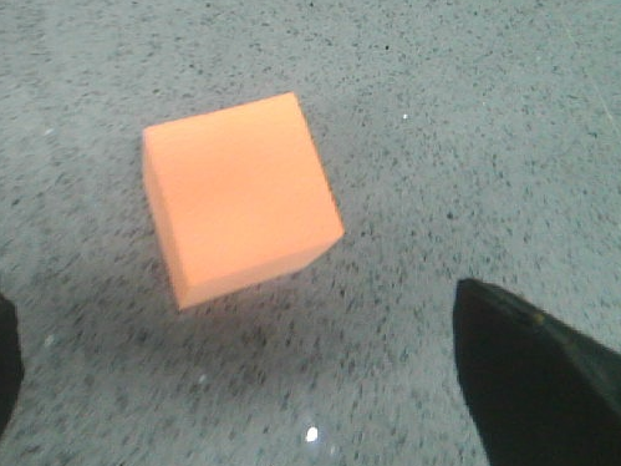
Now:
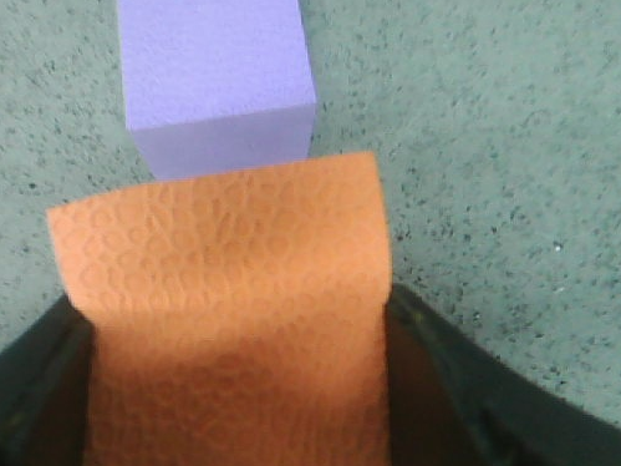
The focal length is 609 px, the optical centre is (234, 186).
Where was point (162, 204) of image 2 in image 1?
moved
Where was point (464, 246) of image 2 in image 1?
[16, 211]
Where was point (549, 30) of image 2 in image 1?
[109, 25]
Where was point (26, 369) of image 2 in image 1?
on the gripper
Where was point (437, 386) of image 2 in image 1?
on the gripper
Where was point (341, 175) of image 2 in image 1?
moved
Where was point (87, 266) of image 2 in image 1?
moved
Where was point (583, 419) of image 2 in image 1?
on the gripper
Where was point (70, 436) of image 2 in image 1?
on the gripper
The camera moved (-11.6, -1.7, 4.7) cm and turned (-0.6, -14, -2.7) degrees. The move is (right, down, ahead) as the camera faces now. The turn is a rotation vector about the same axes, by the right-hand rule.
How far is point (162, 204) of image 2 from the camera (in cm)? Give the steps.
Match in image 1: it moved, so can't triangulate
Depth by eye ≈ 10.3 cm
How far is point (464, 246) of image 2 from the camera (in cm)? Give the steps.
Match in image 1: (16, 211)
Lens distortion: small
With the camera's turn undone = (16, 211) rotated by (0.6, 14, 2.7) degrees = (173, 197)
Disparity in x = 173 - 464 = -291 px
Pixels from centre = 173 - 234 = -61 px
Depth = (focal length * move right - pixels from centre * move ahead) / disparity = (609 * (-11.6) - (-61) * 4.7) / (-291) = (-7064.4 - (-286.7)) / (-291) = -6777.7 / (-291) = 23.3 cm
